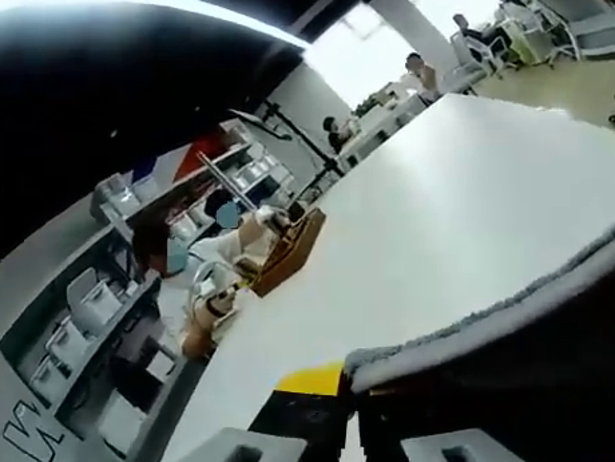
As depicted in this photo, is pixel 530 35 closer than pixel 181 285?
No

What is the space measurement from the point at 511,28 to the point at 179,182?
15.261 ft

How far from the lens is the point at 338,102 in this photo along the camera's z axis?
481.7 centimetres

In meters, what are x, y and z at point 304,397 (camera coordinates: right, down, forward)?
(-0.003, 0.053, 0.080)

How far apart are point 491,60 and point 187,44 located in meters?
4.352

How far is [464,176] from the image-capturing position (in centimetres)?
45.3

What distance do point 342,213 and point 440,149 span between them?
40.8 centimetres

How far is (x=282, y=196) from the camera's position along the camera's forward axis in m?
4.263

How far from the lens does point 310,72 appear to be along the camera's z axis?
187.70 inches

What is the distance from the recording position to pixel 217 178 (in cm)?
344.5

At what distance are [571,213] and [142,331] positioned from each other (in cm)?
298.1

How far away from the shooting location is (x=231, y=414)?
0.483m

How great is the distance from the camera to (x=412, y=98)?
8.182ft

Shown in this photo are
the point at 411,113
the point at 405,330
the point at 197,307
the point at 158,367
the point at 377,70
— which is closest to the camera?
the point at 405,330

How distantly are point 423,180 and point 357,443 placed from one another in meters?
0.549

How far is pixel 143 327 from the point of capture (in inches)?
91.05

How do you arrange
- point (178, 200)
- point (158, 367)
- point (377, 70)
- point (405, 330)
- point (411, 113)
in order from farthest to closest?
point (377, 70)
point (178, 200)
point (411, 113)
point (158, 367)
point (405, 330)

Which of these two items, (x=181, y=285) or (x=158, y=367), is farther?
(x=158, y=367)

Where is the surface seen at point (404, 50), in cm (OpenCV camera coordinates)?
(157.6, -322.1, 403.7)

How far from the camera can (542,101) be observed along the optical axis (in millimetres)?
1823

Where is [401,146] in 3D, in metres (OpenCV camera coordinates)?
(0.360, -0.333, 1.027)

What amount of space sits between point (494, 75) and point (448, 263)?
5.132m

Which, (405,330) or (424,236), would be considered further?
(424,236)
